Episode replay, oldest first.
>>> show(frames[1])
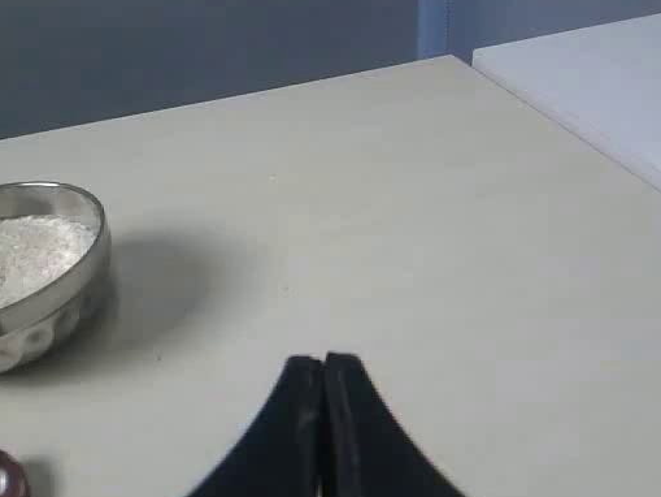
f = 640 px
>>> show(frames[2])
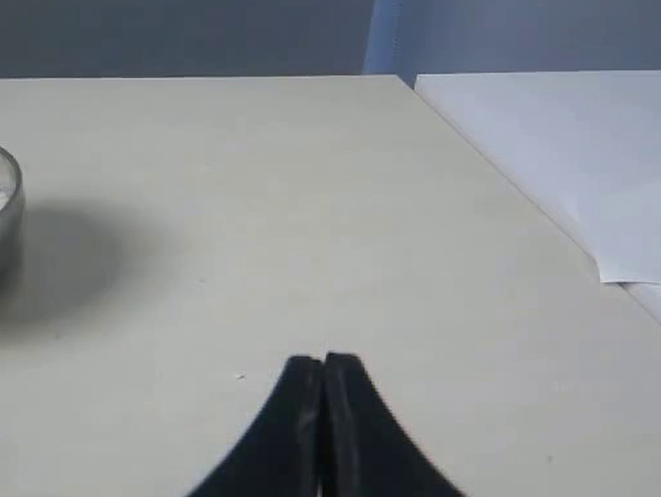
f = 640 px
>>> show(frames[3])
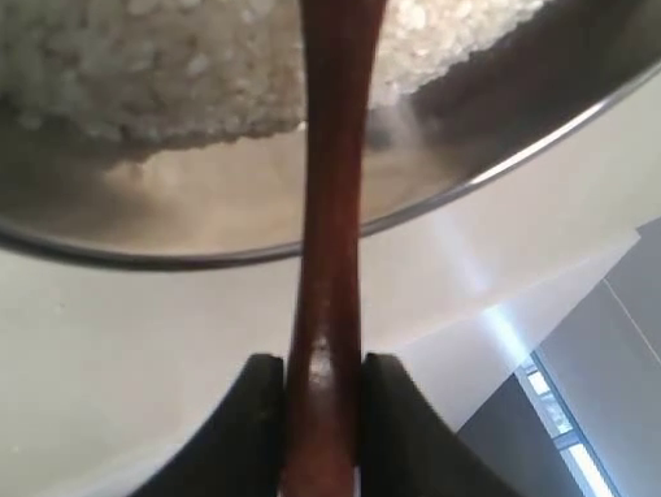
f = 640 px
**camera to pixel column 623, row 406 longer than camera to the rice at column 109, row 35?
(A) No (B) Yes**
(B)

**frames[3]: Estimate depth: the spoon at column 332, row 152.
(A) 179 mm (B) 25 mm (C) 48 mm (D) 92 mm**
(D)

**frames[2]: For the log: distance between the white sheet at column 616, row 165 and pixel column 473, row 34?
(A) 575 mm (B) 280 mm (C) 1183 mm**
(A)

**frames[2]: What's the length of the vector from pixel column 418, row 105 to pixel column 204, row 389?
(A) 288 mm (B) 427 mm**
(B)

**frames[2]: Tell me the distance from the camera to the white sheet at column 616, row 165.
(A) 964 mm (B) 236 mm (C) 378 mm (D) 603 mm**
(D)

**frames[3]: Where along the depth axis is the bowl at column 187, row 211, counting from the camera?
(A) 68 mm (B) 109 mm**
(B)

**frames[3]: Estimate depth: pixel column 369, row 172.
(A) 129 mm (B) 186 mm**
(A)

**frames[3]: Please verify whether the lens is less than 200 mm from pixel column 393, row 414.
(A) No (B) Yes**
(B)

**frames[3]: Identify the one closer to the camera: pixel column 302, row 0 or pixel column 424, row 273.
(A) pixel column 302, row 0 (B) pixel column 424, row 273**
(A)

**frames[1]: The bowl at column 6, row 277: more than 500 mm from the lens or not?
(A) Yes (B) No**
(B)

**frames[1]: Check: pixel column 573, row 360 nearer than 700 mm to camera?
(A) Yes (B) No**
(A)

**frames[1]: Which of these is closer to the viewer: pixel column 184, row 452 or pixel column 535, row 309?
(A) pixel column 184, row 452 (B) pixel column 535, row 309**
(A)

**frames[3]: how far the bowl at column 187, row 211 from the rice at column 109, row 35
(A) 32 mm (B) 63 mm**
(A)

